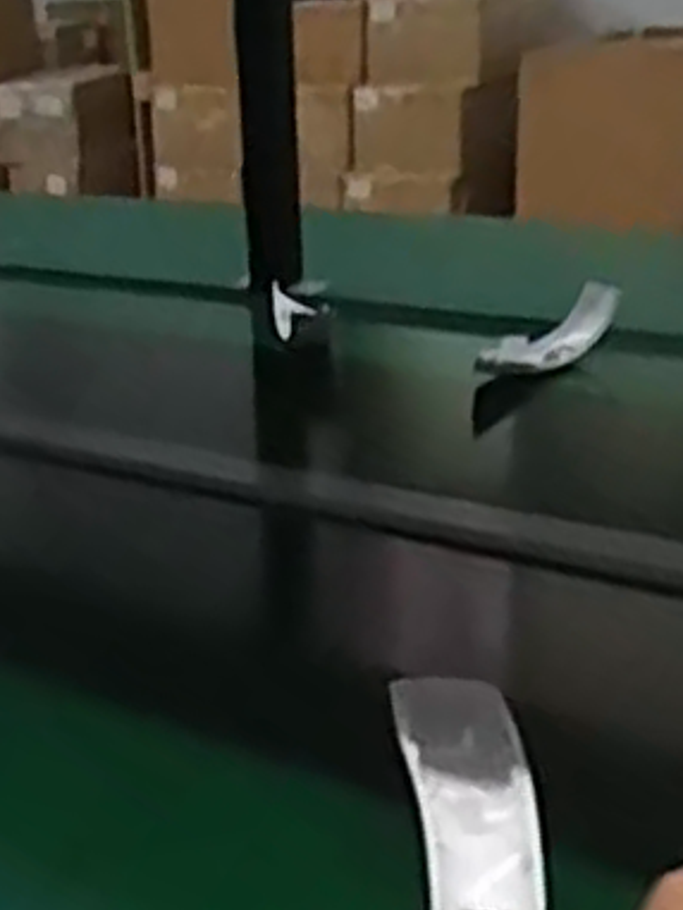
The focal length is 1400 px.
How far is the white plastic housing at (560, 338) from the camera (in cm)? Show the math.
Opposite edges: (481, 371), (615, 286)
Physical size ≈ 13.8 cm
Apparent size = sqrt((615 - 481)^2 + (371 - 286)^2) = 159 px
Distance = focal length * physical size / apparent size = 1400 * 13.8 / 159 = 121.5 cm
